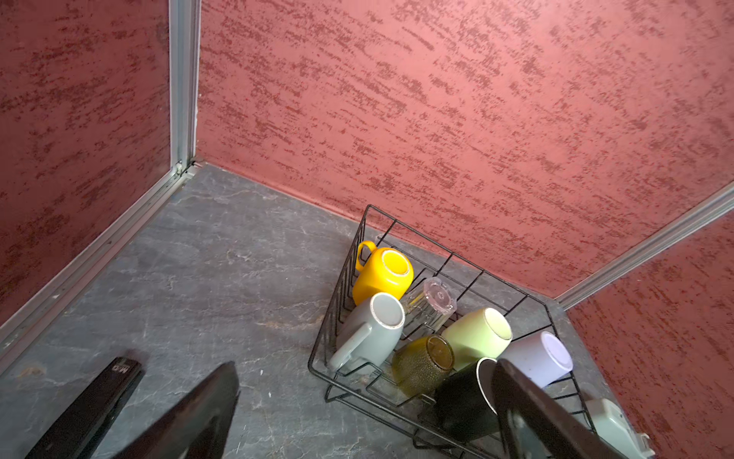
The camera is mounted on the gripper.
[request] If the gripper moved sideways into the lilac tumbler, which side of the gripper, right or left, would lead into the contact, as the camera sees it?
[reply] Right.
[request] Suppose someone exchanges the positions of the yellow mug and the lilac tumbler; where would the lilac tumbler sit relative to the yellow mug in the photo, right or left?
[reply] Left.
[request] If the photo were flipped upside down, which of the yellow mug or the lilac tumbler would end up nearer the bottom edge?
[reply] The yellow mug.
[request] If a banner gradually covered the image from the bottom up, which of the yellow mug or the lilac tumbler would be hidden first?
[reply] The lilac tumbler.
